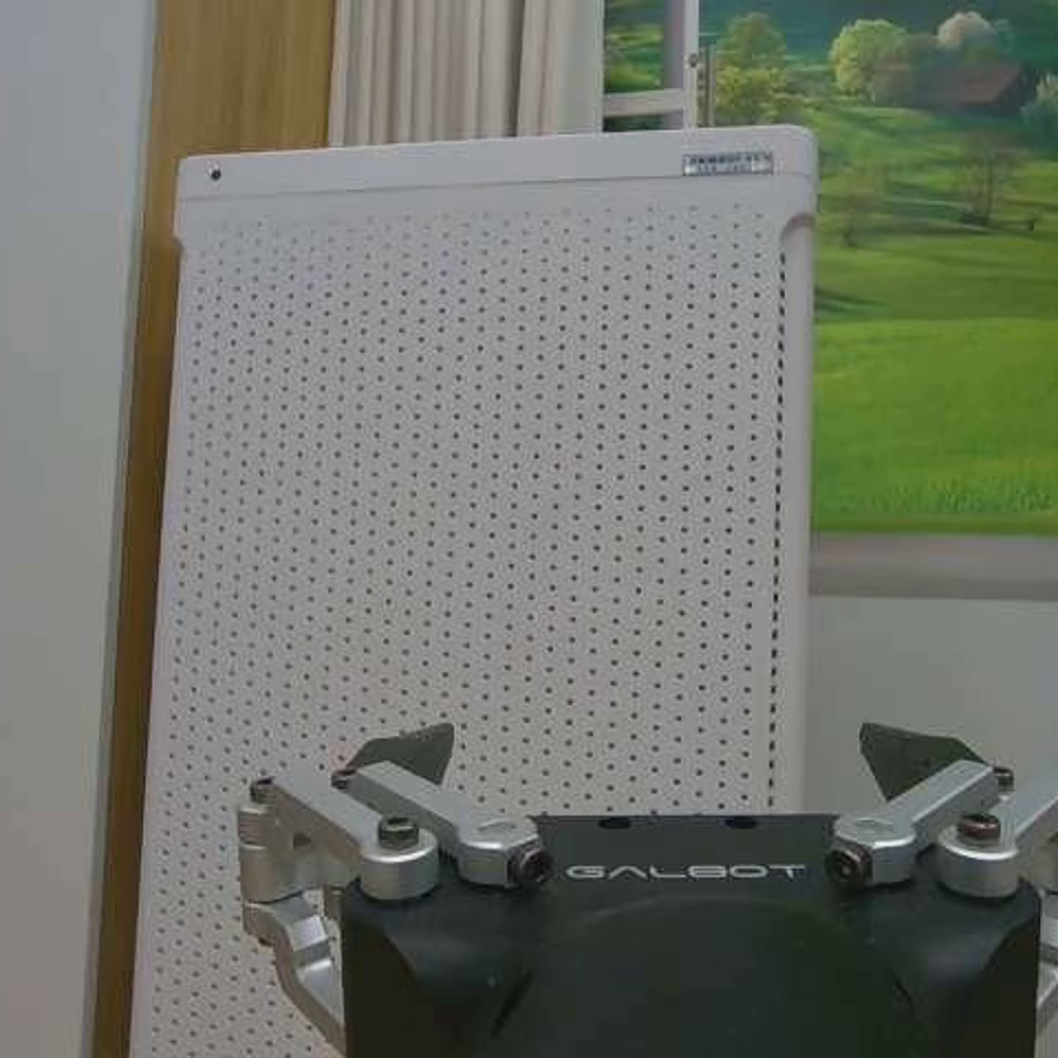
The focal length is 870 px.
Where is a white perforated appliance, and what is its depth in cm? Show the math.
Location: (490, 417)
Edge pixels: (162, 586), (805, 599)
Size in the image = √((805 − 162)² + (599 − 586)²) = 643 px
Physical size ≈ 53.8 cm
Depth = focal length × physical size / size in the image = 870 × 53.8 / 643 = 72.8 cm
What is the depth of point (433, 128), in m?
1.114
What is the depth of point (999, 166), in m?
1.147
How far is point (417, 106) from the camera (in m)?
1.127
